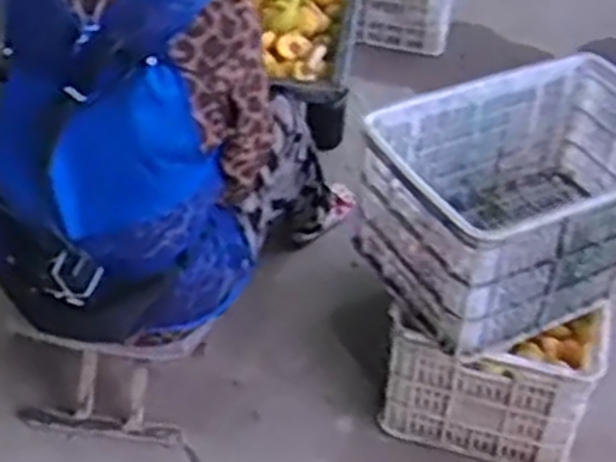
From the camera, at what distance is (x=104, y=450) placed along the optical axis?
1675 millimetres

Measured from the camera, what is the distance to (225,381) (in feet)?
5.970

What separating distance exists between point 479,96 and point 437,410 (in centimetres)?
57.9

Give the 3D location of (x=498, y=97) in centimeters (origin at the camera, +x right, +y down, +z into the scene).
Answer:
(36.0, -25.2, 174.4)

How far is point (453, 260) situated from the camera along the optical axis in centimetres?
141.5

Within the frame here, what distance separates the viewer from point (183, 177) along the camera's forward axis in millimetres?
1390

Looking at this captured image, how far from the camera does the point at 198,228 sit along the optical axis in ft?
4.822

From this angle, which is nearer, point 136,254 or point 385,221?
point 136,254

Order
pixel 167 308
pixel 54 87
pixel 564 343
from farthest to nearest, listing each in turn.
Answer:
pixel 564 343 > pixel 167 308 > pixel 54 87

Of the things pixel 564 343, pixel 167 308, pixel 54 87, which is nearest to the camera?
pixel 54 87

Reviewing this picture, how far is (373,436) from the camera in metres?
1.727

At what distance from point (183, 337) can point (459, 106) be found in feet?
2.113

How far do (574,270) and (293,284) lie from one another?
749mm

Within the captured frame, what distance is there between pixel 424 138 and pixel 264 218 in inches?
12.84

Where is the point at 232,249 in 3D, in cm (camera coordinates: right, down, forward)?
(-12.5, 3.0, 155.5)

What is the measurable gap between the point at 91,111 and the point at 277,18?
0.879 m

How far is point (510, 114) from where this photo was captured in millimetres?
1791

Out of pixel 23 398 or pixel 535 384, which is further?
pixel 23 398

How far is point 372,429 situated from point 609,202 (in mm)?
636

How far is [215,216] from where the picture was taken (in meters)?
1.508

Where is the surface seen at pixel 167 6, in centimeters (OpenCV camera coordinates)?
(-19.4, -31.2, 130.9)

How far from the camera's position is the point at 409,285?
157.7 centimetres
